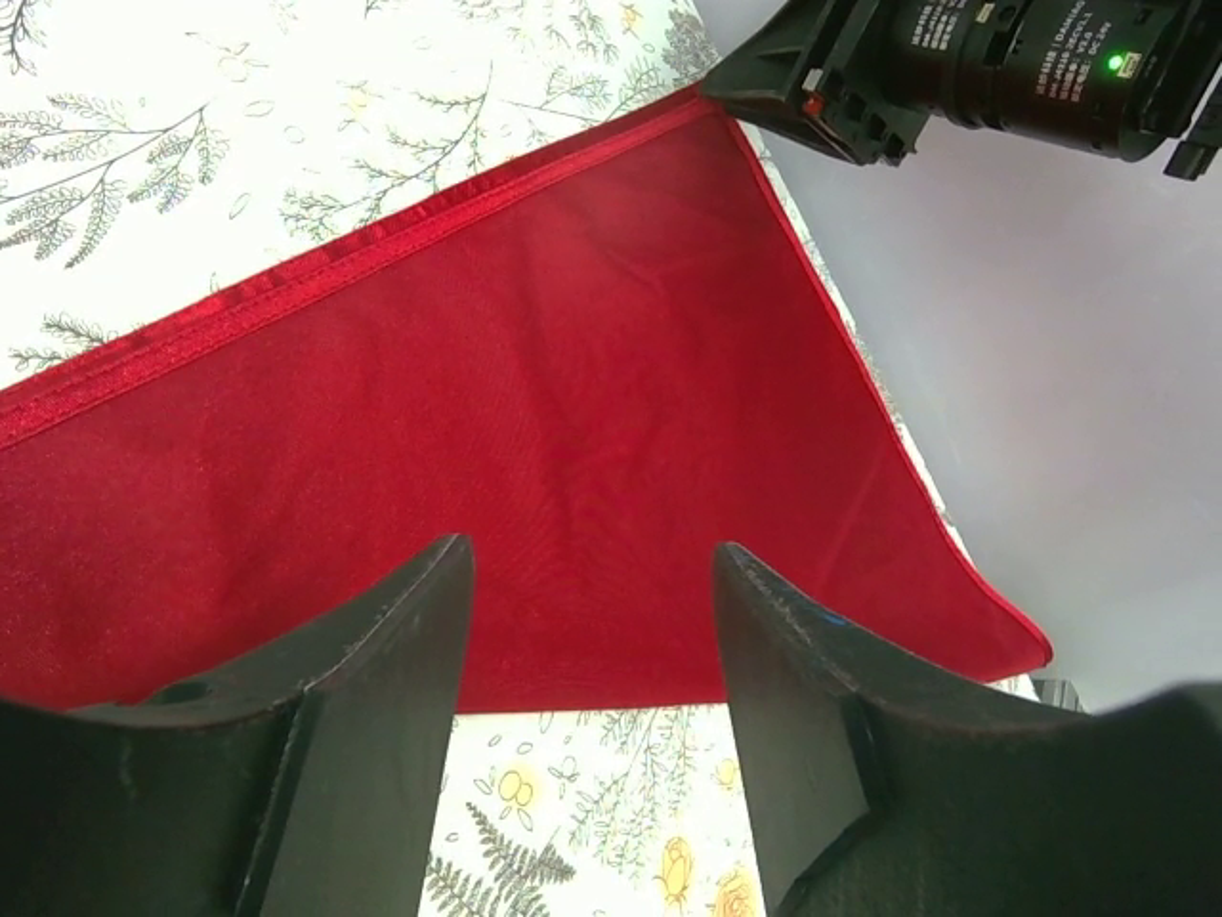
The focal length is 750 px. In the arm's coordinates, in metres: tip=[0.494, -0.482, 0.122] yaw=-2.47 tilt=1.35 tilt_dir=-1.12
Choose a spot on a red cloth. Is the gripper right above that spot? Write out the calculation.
Red cloth: at (583, 362)
Where the gripper would land: (368, 614)
Gap right in the image ≈ 0.073 m
Gap up in the image ≈ 0.107 m
Image right, in the arm's axes = (cos(yaw), sin(yaw)) = (cos(-2.47), sin(-2.47)) = (-0.783, -0.622)
Image up, in the arm's axes = (-sin(yaw), cos(yaw)) = (0.622, -0.783)
Move = gap right · image right + gap up · image up = 0.073 · (-0.783, -0.622) + 0.107 · (0.622, -0.783) = (0.009, -0.129) m
Goal = tip + move = (0.494, -0.482) + (0.009, -0.129) = (0.503, -0.611) m
Distance to move = √(0.009² + (-0.129)²) = 0.129 m
Lined up (within 0.02 m)? 0.129 ≥ 0.02, so no
